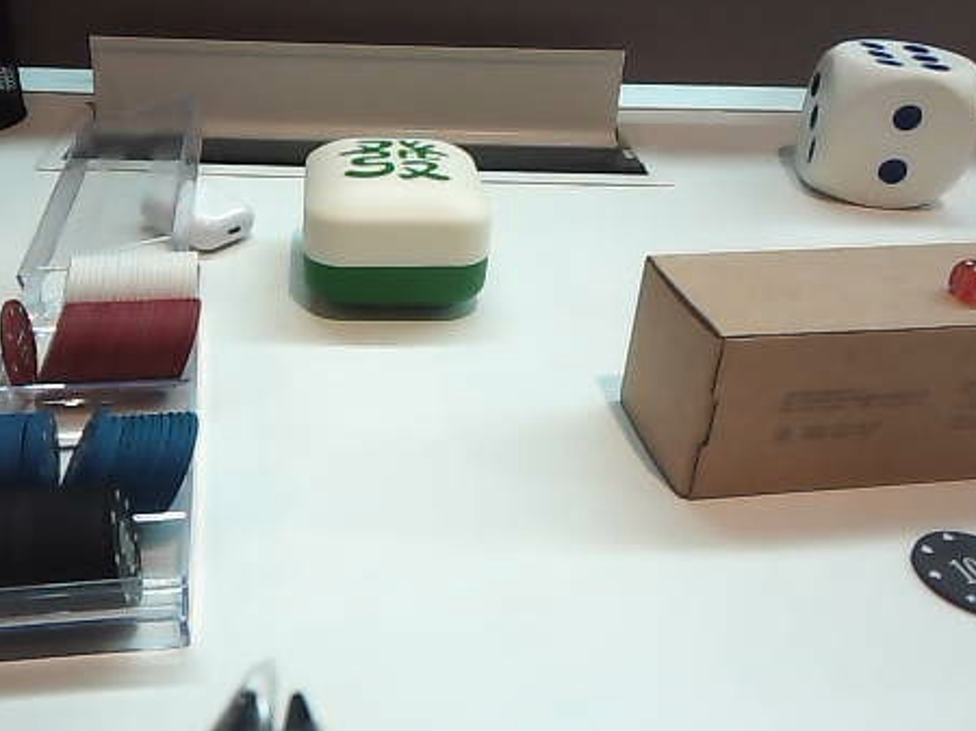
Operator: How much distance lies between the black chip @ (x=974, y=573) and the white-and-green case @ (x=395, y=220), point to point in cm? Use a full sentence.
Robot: The distance of the black chip from the white-and-green case is about 25.2 cm.
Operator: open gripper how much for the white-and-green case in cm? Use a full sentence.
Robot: The width of the white-and-green case is 8.4 cm.
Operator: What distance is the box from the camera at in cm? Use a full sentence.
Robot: The camera is separated from the box by 33.5 cm.
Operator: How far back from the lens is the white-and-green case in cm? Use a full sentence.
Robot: Looking through the camera, the white-and-green case is about 43.5 cm away.
